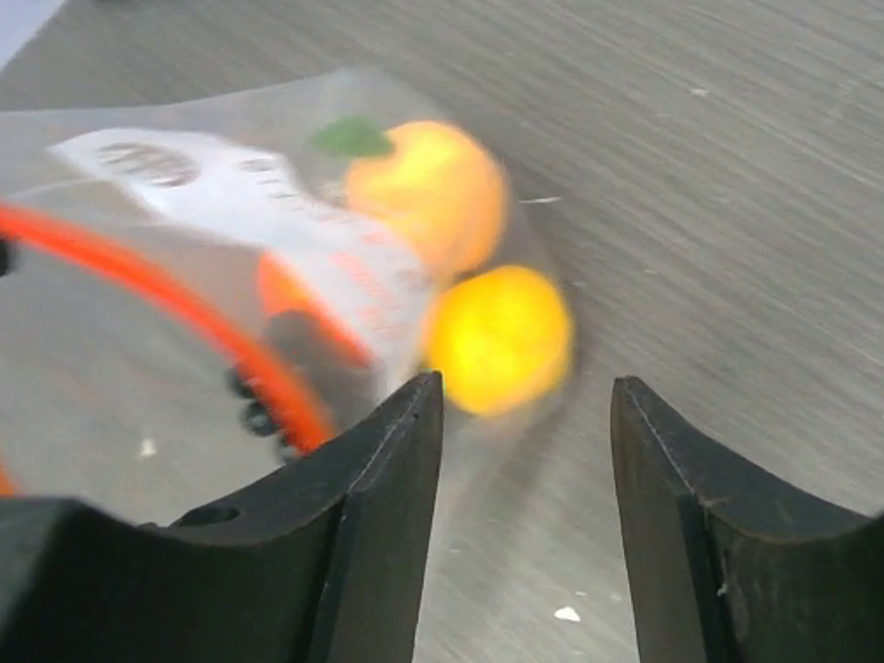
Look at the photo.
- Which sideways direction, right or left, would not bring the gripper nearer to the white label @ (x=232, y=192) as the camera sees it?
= right
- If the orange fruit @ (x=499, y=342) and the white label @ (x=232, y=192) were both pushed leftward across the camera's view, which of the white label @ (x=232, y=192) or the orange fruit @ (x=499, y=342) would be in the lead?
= the white label
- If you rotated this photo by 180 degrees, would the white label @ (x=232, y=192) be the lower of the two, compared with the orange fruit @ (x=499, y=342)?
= yes
